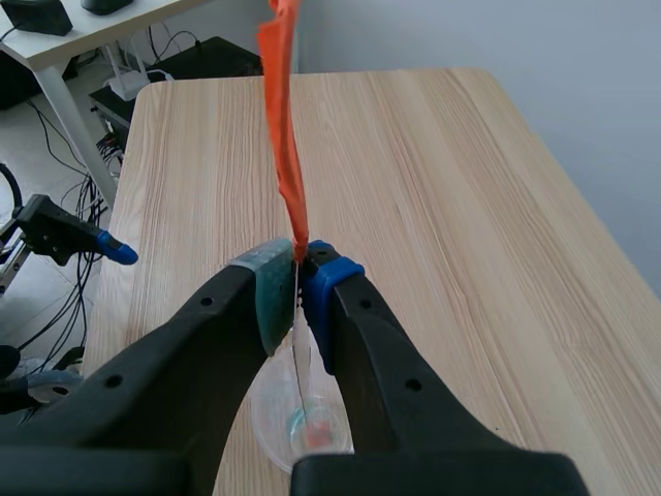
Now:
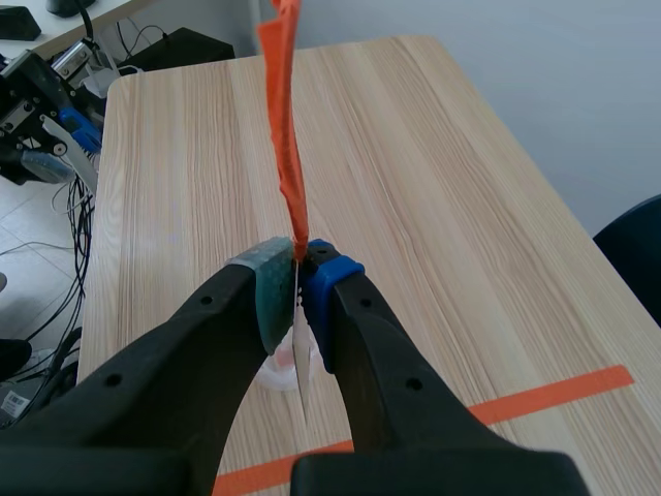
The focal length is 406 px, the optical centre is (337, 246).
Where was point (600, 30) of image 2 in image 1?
out of view
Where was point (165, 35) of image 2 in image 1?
[198, 43]
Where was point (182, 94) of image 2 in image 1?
[216, 108]
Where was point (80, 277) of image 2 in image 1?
[81, 285]
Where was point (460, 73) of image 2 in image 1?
[517, 114]
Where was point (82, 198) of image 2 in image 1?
[92, 202]
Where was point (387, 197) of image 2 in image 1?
[440, 247]
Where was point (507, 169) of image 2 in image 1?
[574, 227]
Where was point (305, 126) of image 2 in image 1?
[349, 156]
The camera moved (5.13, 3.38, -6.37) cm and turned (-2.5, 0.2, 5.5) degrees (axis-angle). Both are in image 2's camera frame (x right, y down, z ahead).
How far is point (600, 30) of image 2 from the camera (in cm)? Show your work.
Match in image 1: out of view, so can't triangulate
Depth by eye ≈ 77.3 cm
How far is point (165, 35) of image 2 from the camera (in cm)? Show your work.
Match in image 1: (198, 43)
Lens distortion: small
Corrected for the turn = (198, 43) rotated by (2.5, -0.2, -5.5) degrees = (173, 35)
Disparity in x = 173 − 165 = 8 px, too small to triangulate
Depth by eye ≈ 124.4 cm
